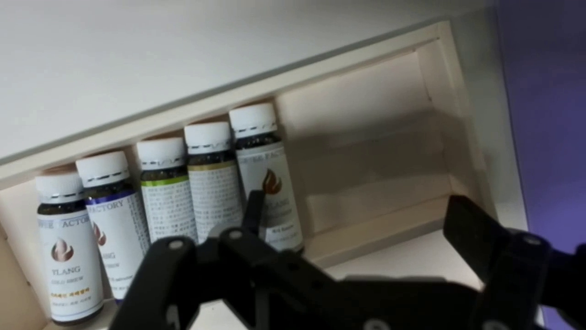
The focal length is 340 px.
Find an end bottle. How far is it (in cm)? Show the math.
Pixel: (270, 169)
Opposite edges: (242, 184), (289, 174)
Size in the image = √((289 − 242)² + (184 − 174)²) = 48 px
Real size ≈ 2.4 cm
Depth = focal length × real size / size in the image = 340 × 2.4 / 48 = 17.0 cm
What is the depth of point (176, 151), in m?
0.170
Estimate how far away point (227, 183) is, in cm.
17.1
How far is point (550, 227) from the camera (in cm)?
19.3
